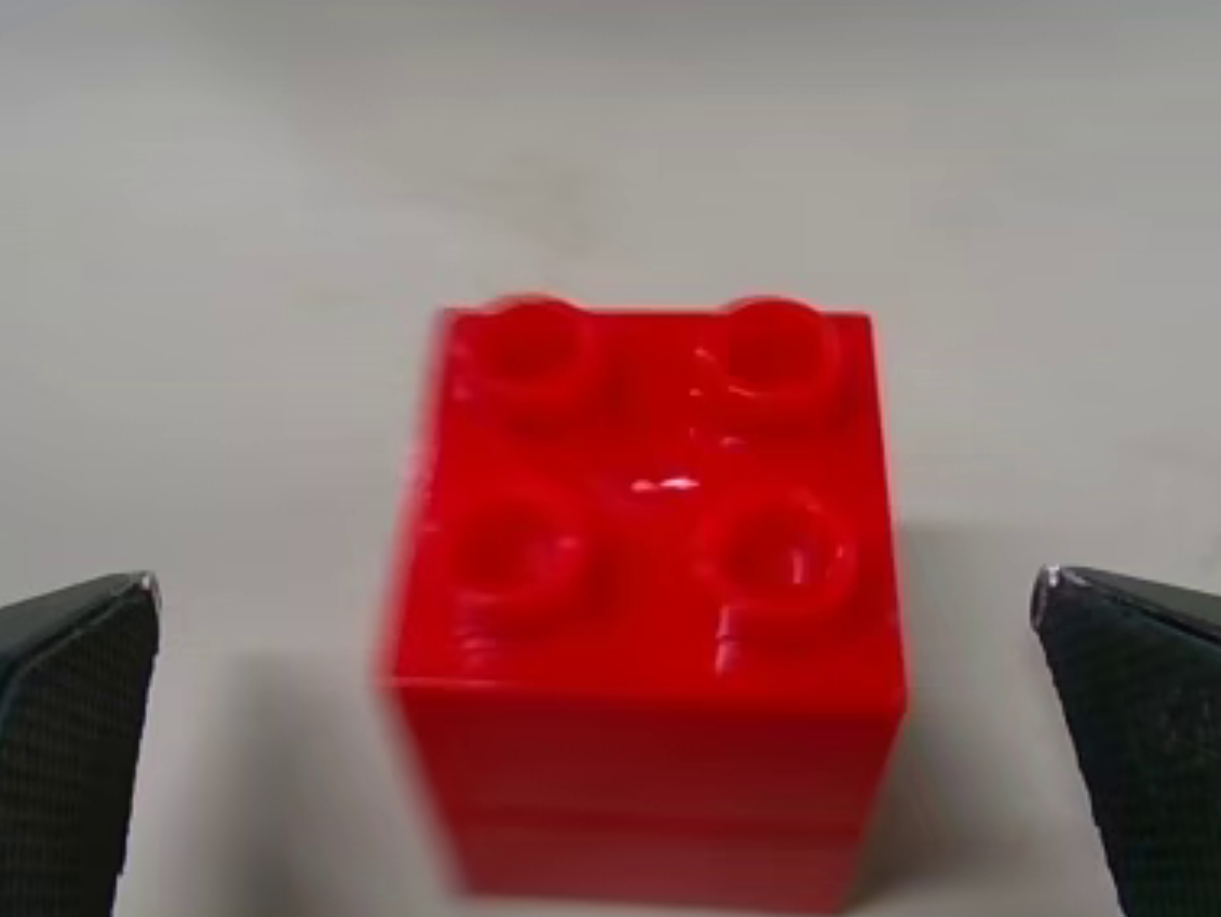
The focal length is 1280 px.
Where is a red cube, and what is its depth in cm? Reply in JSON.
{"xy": [642, 675], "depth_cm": 8.1}
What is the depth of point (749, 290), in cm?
13.4
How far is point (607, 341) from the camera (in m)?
0.095
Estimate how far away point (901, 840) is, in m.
0.101
